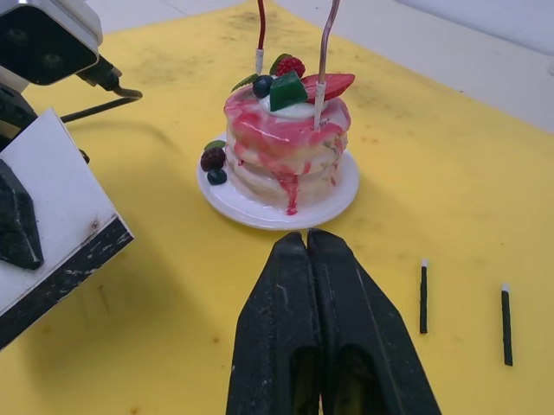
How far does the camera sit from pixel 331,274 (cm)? 7.3 cm
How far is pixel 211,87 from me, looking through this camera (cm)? 35.9 cm
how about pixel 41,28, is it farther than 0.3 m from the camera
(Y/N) N
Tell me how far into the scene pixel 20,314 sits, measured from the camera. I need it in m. 0.129 m
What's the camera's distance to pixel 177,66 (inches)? 15.4 in
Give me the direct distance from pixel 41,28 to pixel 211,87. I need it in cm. 21.3 cm
